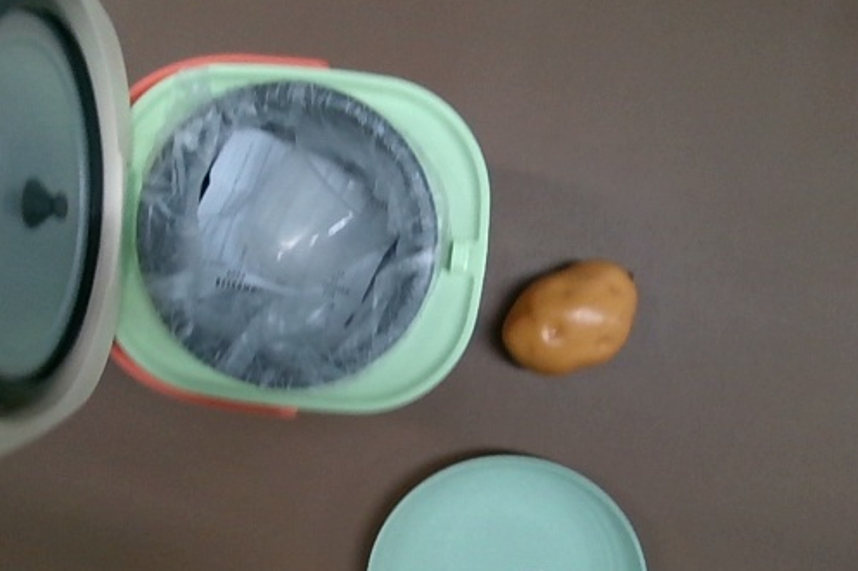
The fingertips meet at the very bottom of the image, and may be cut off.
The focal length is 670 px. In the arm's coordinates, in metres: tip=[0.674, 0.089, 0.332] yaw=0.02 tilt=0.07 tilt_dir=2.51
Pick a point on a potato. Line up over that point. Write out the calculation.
Potato: at (569, 320)
Going straight down, the gripper lands at: (368, 417)
Gap right in the image ≈ 0.123 m
Gap up in the image ≈ 0.041 m
Image right, in the arm's axes = (cos(yaw), sin(yaw)) = (cos(0.02), sin(0.02)) = (1.000, 0.020)
Image up, in the arm's axes = (-sin(yaw), cos(yaw)) = (-0.020, 1.000)
Move = gap right * image right + gap up * image up = 0.123 * (1.000, 0.020) + 0.041 * (-0.020, 1.000) = (0.122, 0.043) m
New position = tip + move = (0.674, 0.089) + (0.122, 0.043) = (0.796, 0.132) m
Length of the move = sqrt(0.122^2 + 0.043^2) = 0.129 m
Already lined up (within 0.02 m)? 0.129 >= 0.02, so no
